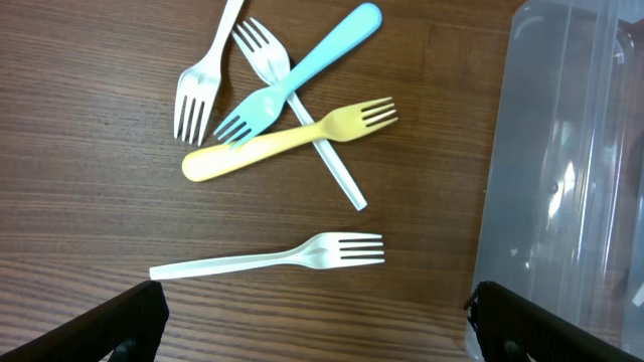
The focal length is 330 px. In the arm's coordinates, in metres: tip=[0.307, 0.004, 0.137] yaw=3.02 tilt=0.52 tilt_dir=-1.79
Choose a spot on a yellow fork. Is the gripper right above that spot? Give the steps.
Yellow fork: at (345, 125)
Going straight down, the gripper lands at: (309, 240)
Gap right in the image ~ 0.026 m
Gap up in the image ~ 0.085 m
Image right, in the arm's axes = (cos(yaw), sin(yaw)) = (cos(3.02), sin(3.02)) = (-0.993, 0.121)
Image up, in the arm's axes = (-sin(yaw), cos(yaw)) = (-0.121, -0.993)
Move = gap right * image right + gap up * image up = 0.026 * (-0.993, 0.121) + 0.085 * (-0.121, -0.993) = (-0.036, -0.081) m
Target = tip + move = (0.307, 0.004) + (-0.036, -0.081) = (0.271, -0.077) m
Length of the move = sqrt((-0.036)**2 + (-0.081)**2) = 0.089 m
Lined up (within 0.02 m)? 0.089 >= 0.02, so no
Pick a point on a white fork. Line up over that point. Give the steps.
White fork: at (320, 254)
Going straight down, the gripper lands at: (309, 240)
Gap right in the image ~ 0.008 m
Gap up in the image ~ -0.011 m
Image right, in the arm's axes = (cos(yaw), sin(yaw)) = (cos(3.02), sin(3.02)) = (-0.993, 0.121)
Image up, in the arm's axes = (-sin(yaw), cos(yaw)) = (-0.121, -0.993)
Move = gap right * image right + gap up * image up = 0.008 * (-0.993, 0.121) + (-0.011) * (-0.121, -0.993) = (-0.007, 0.012) m
Target = tip + move = (0.307, 0.004) + (-0.007, 0.012) = (0.300, 0.016) m
Length of the move = sqrt((-0.007)**2 + 0.012**2) = 0.014 m
Lined up before the move (within 0.02 m)? 0.014 < 0.02, so yes
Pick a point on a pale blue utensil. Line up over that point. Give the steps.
Pale blue utensil: at (254, 116)
Going straight down, the gripper lands at: (309, 240)
Gap right in the image ~ -0.041 m
Gap up in the image ~ 0.088 m
Image right, in the arm's axes = (cos(yaw), sin(yaw)) = (cos(3.02), sin(3.02)) = (-0.993, 0.121)
Image up, in the arm's axes = (-sin(yaw), cos(yaw)) = (-0.121, -0.993)
Move = gap right * image right + gap up * image up = -0.041 * (-0.993, 0.121) + 0.088 * (-0.121, -0.993) = (0.030, -0.092) m
Target = tip + move = (0.307, 0.004) + (0.030, -0.092) = (0.337, -0.088) m
Length of the move = sqrt(0.030**2 + (-0.092)**2) = 0.097 m
Lined up before the move (within 0.02 m)? 0.097 >= 0.02, so no
